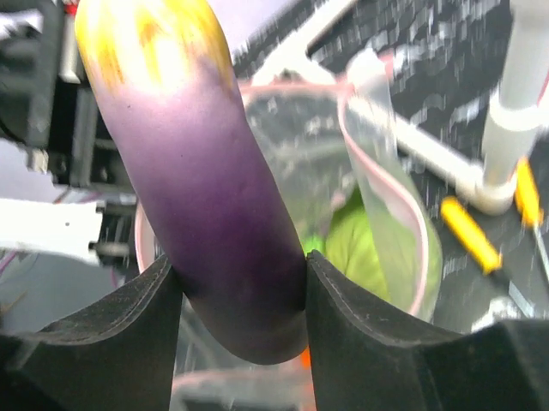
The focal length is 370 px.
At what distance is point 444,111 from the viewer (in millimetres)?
472

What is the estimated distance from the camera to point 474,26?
503 millimetres

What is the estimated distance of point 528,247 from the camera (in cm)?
38.0

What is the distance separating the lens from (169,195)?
0.10 m

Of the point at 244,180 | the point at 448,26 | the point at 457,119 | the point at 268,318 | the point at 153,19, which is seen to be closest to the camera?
the point at 153,19

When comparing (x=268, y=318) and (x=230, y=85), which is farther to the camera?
(x=268, y=318)

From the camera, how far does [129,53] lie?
8.6cm

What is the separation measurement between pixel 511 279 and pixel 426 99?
24.0 centimetres

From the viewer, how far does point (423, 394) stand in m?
0.05

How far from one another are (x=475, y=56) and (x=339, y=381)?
0.52m

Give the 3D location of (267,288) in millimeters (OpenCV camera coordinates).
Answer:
(-3, 28, 124)

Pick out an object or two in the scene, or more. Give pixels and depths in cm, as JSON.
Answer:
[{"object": "purple eggplant", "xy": [202, 187], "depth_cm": 10.2}]

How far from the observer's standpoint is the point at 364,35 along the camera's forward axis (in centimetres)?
57.3

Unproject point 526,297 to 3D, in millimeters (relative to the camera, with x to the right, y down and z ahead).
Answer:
(237, 87, 364)

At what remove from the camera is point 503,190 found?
35.5 centimetres

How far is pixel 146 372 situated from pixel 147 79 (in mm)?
69

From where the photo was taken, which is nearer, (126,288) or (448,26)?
(126,288)

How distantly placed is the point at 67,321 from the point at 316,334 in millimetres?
67
